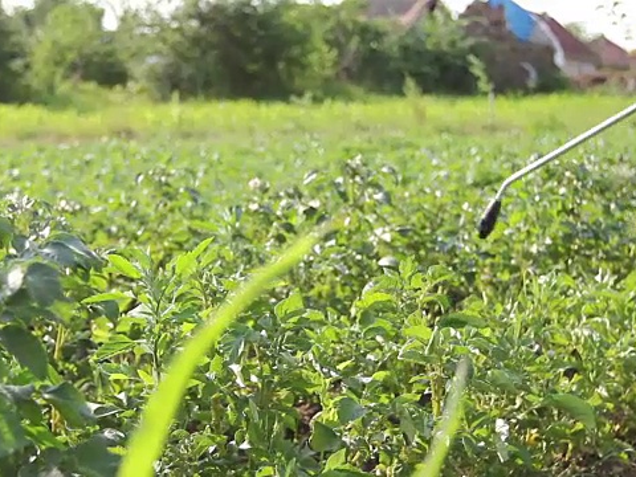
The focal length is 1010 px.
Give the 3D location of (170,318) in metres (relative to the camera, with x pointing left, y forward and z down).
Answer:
(0.24, 1.65, 0.13)

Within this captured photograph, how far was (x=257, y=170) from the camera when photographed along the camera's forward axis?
8.08 meters

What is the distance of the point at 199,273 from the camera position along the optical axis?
6.43 ft

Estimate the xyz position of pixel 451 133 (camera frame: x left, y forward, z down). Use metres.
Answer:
(-2.29, 17.42, -1.81)

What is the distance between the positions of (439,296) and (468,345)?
38 cm

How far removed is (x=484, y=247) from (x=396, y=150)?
24.7ft

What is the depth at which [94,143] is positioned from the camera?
13.2 m

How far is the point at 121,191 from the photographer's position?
5133 millimetres

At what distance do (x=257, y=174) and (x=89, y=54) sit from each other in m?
24.9

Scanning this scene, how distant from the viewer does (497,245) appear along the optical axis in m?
3.53

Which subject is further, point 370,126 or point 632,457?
point 370,126

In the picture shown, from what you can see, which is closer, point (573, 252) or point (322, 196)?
point (573, 252)

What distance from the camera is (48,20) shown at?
109ft

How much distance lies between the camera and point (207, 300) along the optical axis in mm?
1938

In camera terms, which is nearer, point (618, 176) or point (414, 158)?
point (618, 176)

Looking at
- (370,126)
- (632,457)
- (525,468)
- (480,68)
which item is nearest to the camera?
(525,468)

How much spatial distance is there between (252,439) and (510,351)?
56 centimetres

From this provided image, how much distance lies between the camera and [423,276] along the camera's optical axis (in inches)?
84.3

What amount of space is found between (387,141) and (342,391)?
34.0ft

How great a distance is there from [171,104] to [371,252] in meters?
21.2

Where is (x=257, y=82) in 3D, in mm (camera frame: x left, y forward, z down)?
(1721, 28862, -4444)

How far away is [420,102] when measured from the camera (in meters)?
21.6

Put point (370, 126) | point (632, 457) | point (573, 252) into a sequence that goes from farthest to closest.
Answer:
point (370, 126), point (573, 252), point (632, 457)
